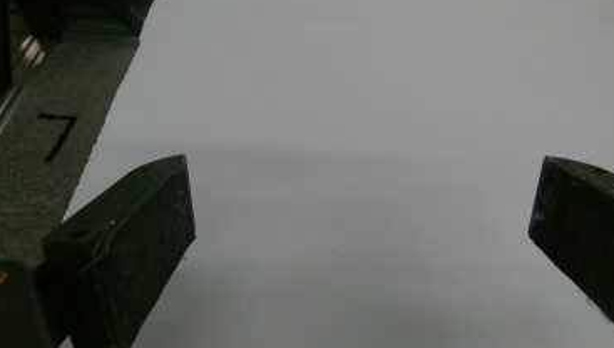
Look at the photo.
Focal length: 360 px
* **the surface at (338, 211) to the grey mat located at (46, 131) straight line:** 0.85 metres
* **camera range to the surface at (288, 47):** 0.22 metres
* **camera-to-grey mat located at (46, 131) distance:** 0.78 metres
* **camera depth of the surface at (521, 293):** 0.14 metres
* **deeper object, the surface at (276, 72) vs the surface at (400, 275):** the surface at (276, 72)
